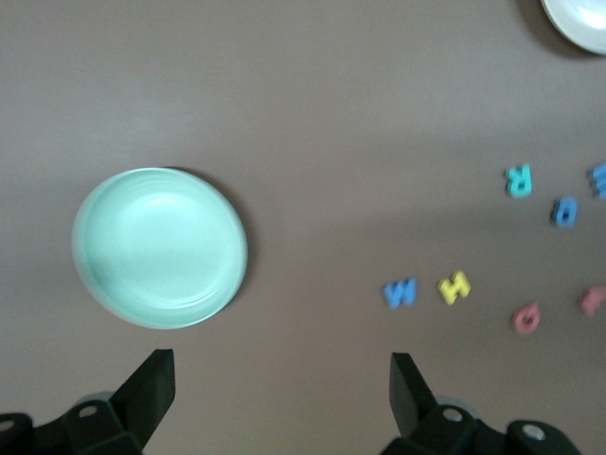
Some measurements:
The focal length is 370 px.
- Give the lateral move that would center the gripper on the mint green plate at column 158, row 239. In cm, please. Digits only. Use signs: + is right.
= -17
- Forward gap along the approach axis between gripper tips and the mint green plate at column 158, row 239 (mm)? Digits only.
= 289
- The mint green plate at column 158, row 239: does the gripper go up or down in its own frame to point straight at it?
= up
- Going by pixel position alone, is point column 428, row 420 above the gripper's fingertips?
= no
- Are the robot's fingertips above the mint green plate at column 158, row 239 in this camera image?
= no
